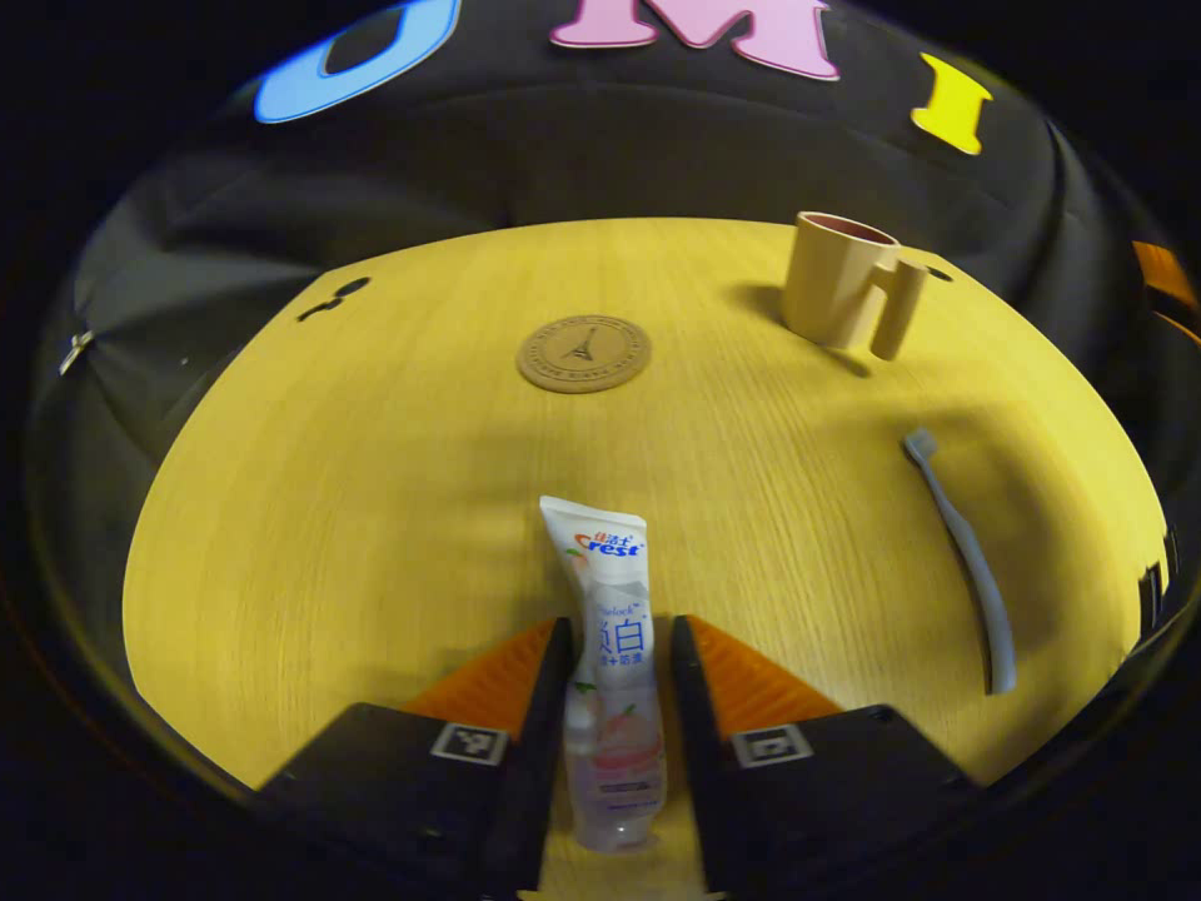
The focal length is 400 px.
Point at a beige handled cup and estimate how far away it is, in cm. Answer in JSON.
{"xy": [833, 282], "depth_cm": 21.7}
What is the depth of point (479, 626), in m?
0.141
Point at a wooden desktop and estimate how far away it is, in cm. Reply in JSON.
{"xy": [325, 502], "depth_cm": 17.8}
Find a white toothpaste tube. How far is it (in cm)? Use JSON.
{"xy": [608, 588], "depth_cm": 13.3}
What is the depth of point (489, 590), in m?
0.152
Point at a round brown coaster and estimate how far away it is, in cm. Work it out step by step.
Pixel: (583, 354)
Opposite edges: (516, 359), (651, 349)
Span in pixels = √((651 − 516)² + (359 − 349)²) = 135 px
Physical span ≈ 8.9 cm
Depth = focal length × physical span ÷ span in pixels = 400 × 8.9 ÷ 135 = 26.4 cm
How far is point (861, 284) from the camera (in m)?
0.209
